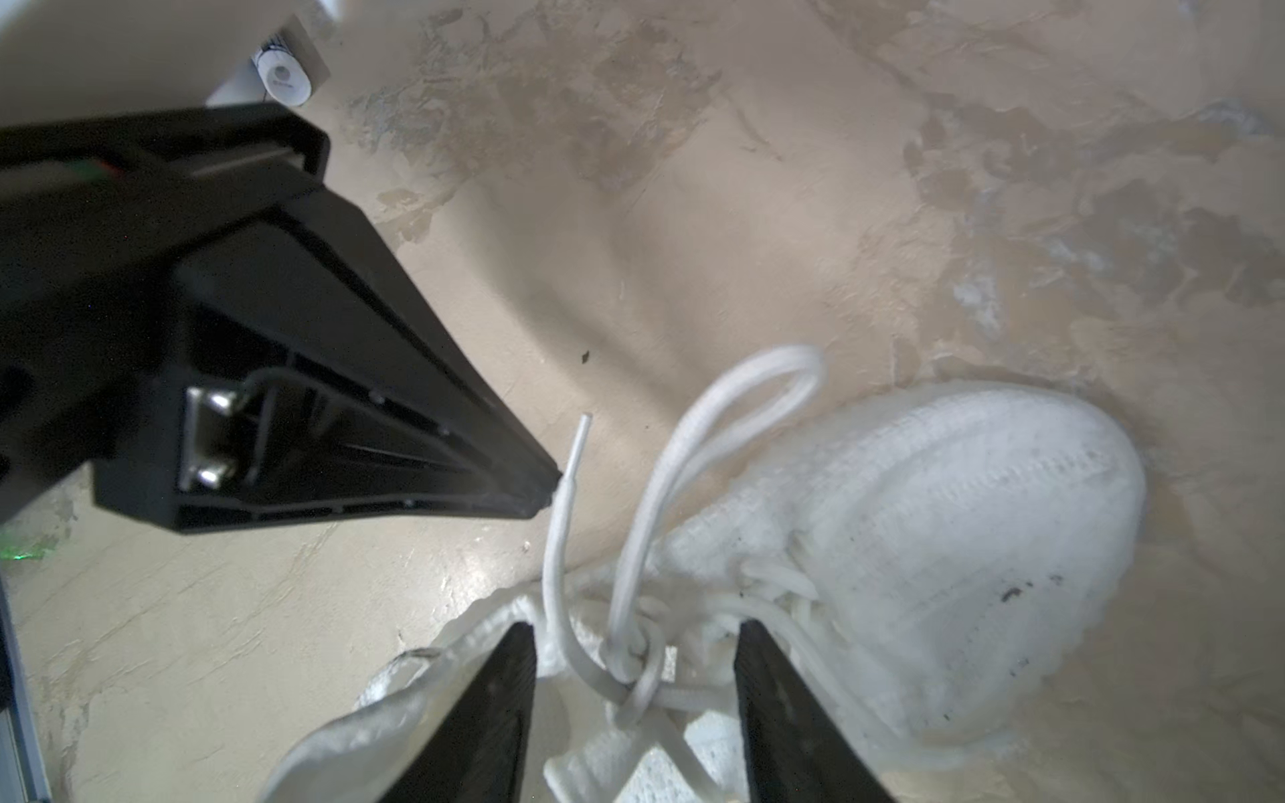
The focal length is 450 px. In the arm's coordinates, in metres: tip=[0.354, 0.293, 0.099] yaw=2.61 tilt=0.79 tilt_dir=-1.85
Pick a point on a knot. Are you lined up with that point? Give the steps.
Knot: pixel (636, 653)
Where the gripper would land if lowered straight down: (648, 637)
Gap right in the image ≈ -0.002 m
Gap up in the image ≈ -0.004 m
Image right, in the arm's axes = (cos(yaw), sin(yaw)) = (cos(2.61), sin(2.61)) = (-0.862, 0.507)
Image up, in the arm's axes = (-sin(yaw), cos(yaw)) = (-0.507, -0.862)
Move = gap right * image right + gap up * image up = -0.002 * (-0.862, 0.507) + (-0.004) * (-0.507, -0.862) = (0.004, 0.002) m
New position = tip + move = (0.354, 0.293) + (0.004, 0.002) = (0.358, 0.295) m
Length of the move = sqrt(0.004^2 + 0.002^2) = 0.004 m
Lined up (within 0.02 m)? 0.004 < 0.02, so yes
